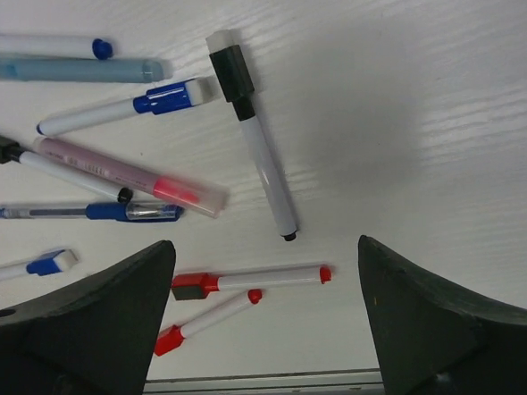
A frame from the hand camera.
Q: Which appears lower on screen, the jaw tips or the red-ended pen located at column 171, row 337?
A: The red-ended pen located at column 171, row 337.
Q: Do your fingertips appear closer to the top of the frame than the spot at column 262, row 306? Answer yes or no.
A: Yes.
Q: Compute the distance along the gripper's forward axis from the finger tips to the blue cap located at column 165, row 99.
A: About 2.7 inches.
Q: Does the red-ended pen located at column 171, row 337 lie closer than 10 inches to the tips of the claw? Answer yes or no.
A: Yes.
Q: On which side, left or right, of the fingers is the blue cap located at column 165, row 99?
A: Left.
